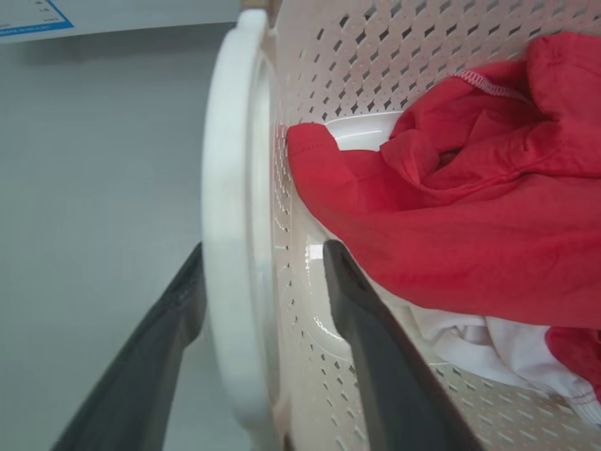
Query: Give me the range from the camera to the surface at <340, 124>.
Result: 0.196 meters
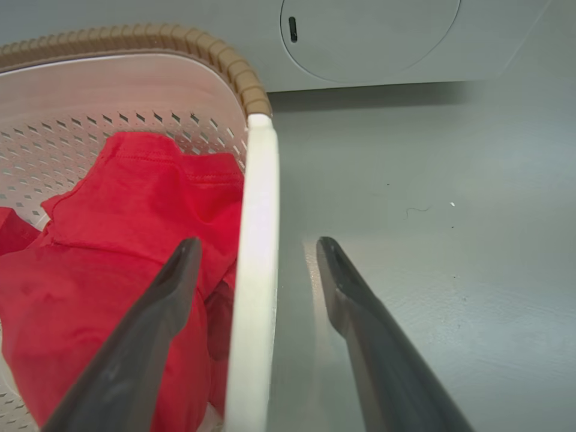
Query: Give me the range from the camera to the white appliance at pixel <365, 42>.
Result: 0.245 meters
